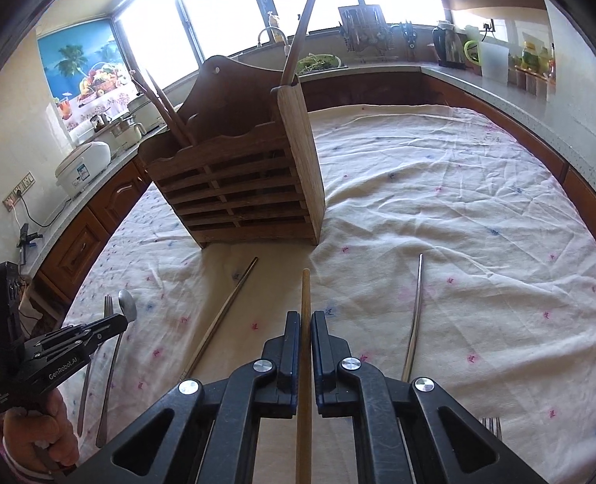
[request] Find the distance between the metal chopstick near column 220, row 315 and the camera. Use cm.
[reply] 18.7 cm
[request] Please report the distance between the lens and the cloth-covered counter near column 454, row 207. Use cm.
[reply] 20.4 cm
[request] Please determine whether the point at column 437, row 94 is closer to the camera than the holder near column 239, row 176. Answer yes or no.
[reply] no
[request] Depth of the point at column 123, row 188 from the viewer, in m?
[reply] 0.926 m
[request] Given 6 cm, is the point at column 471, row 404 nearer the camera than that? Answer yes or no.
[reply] no
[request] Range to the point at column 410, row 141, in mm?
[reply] 320 mm
